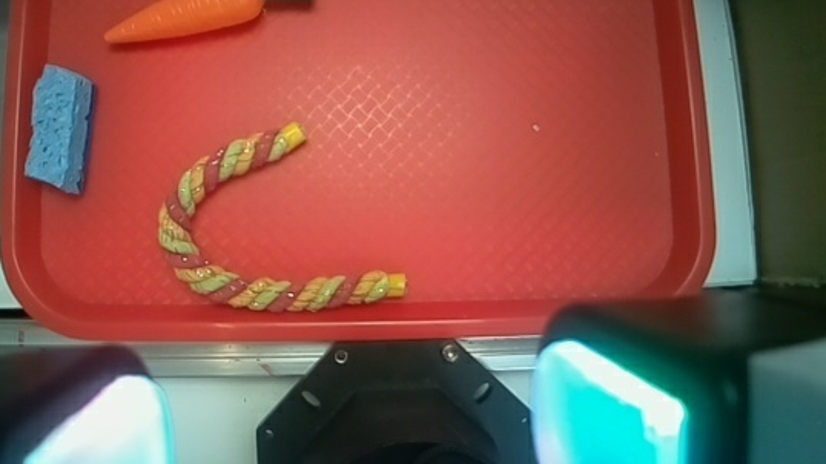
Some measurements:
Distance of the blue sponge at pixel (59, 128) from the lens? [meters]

From the lens, the blue sponge at pixel (59, 128) is about 0.281 meters away.

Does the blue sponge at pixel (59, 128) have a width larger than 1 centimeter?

Yes

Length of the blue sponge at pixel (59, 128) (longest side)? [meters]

The real-world length of the blue sponge at pixel (59, 128) comes to approximately 0.067 meters.

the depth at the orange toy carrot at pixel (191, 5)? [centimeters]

From the viewpoint of this photo, the orange toy carrot at pixel (191, 5) is 28.6 centimeters away.

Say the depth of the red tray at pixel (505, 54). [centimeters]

Relative to the camera, the red tray at pixel (505, 54) sits at a depth of 30.3 centimeters.

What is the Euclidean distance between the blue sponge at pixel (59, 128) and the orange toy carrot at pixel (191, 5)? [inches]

The blue sponge at pixel (59, 128) and the orange toy carrot at pixel (191, 5) sit about 4.0 inches from each other.

